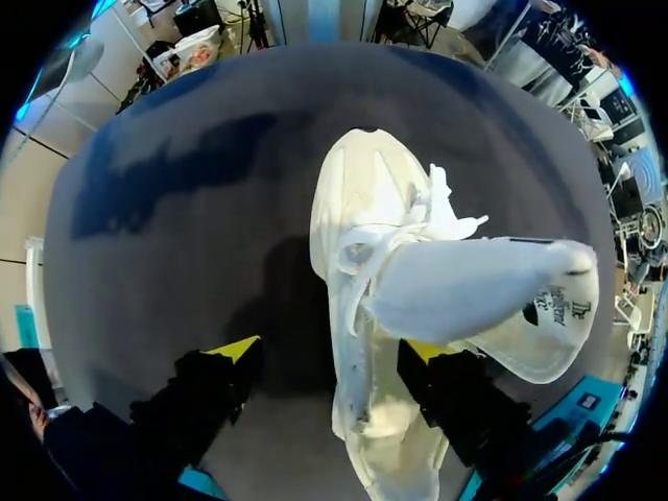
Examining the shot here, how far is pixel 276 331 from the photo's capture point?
0.183m

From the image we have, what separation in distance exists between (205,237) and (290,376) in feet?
0.510

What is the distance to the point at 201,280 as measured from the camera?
187 millimetres

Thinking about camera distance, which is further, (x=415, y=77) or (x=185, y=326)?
(x=415, y=77)

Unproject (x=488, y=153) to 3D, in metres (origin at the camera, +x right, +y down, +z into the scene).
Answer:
(0.196, -0.127, 0.203)

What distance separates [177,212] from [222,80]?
0.664ft

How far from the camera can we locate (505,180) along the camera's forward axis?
200 millimetres

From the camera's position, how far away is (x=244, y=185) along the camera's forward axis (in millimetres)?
195

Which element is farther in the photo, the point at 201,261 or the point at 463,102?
the point at 463,102

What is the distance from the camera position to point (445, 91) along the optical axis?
0.211 m

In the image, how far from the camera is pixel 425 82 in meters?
0.212

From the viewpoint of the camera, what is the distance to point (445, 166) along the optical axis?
0.199 metres

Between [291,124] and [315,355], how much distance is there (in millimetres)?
230

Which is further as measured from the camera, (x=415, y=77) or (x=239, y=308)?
(x=415, y=77)

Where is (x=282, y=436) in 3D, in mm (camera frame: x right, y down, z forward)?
(-53, 193, 172)

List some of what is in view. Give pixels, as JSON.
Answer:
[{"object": "laces", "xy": [438, 214]}, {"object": "shoe", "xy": [360, 209]}, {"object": "lifted tongue", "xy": [470, 287]}]

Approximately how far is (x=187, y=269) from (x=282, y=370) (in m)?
0.135

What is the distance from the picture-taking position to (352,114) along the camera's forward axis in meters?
0.204
